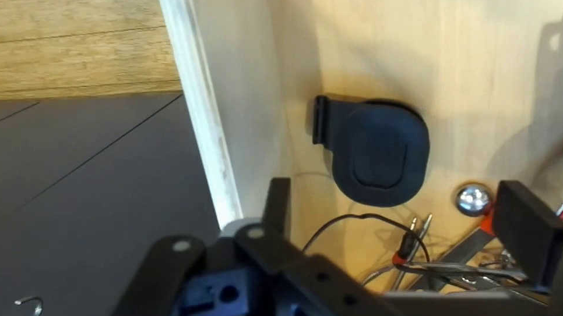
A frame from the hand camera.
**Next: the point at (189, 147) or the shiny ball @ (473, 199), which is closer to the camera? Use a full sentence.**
Of the point at (189, 147) and the shiny ball @ (473, 199), nearest the camera position is the shiny ball @ (473, 199).

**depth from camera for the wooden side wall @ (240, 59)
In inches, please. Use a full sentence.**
Seen from the camera, the wooden side wall @ (240, 59) lies at a depth of 8 in.

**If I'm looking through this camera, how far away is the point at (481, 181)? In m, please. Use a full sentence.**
The point at (481, 181) has a depth from the camera of 0.24 m.

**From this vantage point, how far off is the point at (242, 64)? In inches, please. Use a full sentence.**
In camera coordinates, the point at (242, 64) has a depth of 8 in.

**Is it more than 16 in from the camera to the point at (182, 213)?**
yes

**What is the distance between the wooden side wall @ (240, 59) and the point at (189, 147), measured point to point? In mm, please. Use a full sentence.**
The distance from the wooden side wall @ (240, 59) to the point at (189, 147) is 600 mm.

